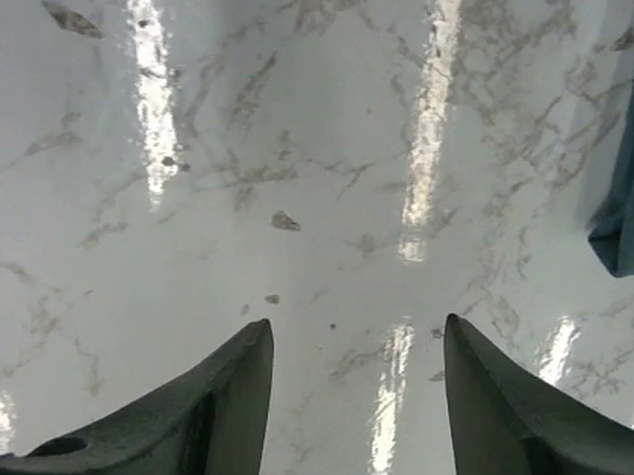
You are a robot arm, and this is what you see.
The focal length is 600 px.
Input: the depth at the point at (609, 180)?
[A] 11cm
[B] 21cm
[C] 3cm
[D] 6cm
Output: [B]
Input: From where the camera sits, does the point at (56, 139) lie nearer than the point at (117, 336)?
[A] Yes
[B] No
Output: [A]
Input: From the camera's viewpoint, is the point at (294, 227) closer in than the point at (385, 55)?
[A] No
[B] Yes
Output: [A]
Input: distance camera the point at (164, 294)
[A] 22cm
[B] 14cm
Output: [A]
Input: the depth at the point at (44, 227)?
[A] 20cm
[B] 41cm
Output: [A]
